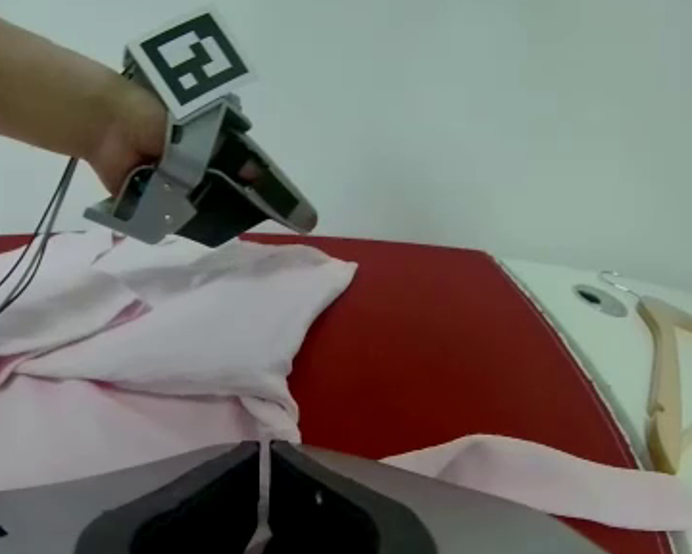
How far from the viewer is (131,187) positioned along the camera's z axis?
155mm

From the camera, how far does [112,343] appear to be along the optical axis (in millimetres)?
144

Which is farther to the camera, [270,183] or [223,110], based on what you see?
[270,183]

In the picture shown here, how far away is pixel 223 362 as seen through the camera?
0.462 feet

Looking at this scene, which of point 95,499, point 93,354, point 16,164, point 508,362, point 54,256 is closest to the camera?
point 95,499

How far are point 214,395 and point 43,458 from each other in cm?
8.7

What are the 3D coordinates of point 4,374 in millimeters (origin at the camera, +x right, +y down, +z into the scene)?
(-204, 58, 93)

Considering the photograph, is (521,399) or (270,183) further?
(270,183)

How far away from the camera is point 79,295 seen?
0.197m

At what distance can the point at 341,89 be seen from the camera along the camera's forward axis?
0.342 m

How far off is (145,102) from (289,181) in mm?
114

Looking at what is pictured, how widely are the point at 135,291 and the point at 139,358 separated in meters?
0.114

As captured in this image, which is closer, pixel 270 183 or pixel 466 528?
pixel 466 528

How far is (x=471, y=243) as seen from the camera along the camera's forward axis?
40.2 cm

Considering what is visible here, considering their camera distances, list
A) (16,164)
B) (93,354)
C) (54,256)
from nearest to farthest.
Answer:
(93,354)
(54,256)
(16,164)

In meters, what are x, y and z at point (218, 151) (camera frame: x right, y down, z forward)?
(-0.082, -0.088, 0.178)

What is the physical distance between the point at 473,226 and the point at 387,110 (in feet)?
0.599

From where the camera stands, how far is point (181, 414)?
0.357 ft

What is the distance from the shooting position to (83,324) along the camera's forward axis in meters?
0.157

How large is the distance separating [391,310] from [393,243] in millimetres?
181

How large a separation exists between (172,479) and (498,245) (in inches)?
17.21

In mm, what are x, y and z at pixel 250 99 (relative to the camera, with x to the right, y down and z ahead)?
(-115, -244, 350)

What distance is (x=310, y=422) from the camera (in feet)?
0.433
